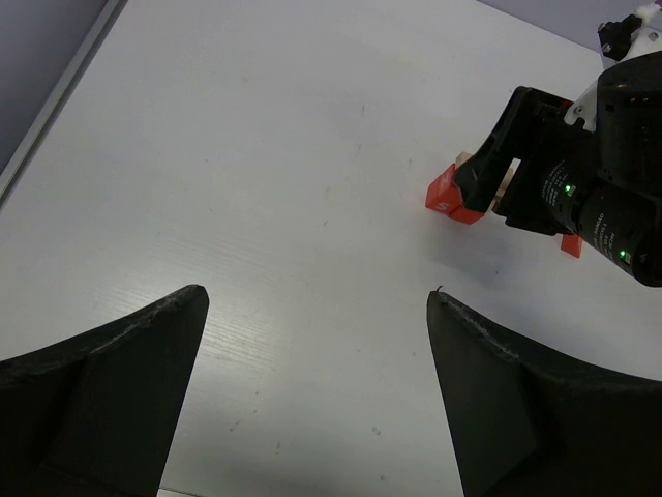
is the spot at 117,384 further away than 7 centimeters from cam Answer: Yes
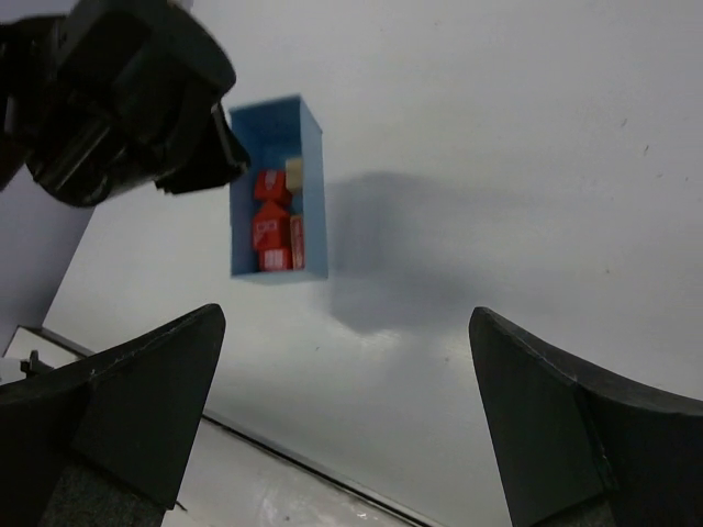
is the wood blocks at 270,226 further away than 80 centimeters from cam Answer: No
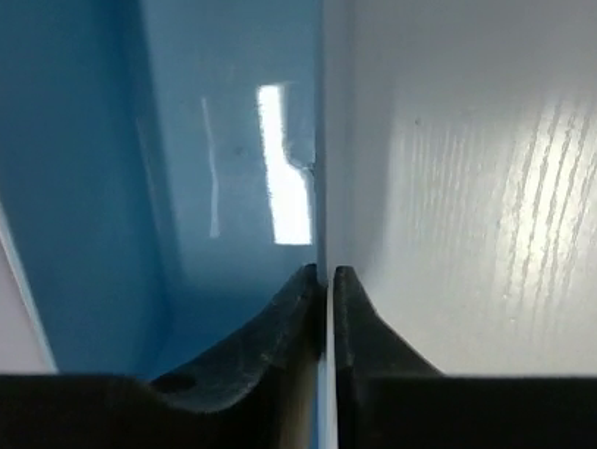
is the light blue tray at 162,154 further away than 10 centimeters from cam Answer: Yes
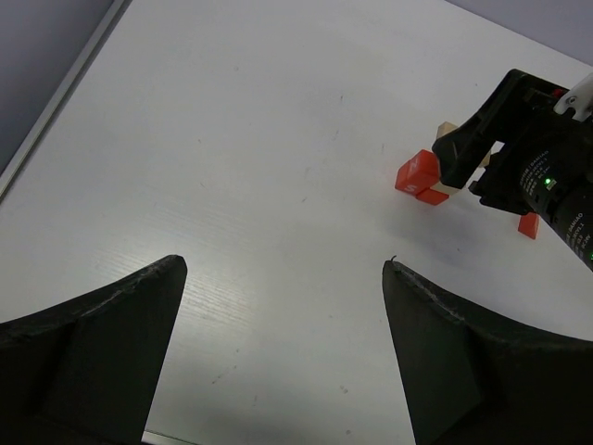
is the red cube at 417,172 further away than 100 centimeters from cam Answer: No
